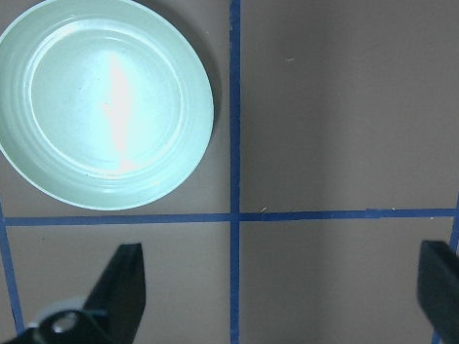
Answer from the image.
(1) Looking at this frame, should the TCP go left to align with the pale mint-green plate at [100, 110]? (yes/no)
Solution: yes
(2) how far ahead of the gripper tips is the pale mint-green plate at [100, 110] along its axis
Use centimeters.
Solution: Roughly 26.7 cm.
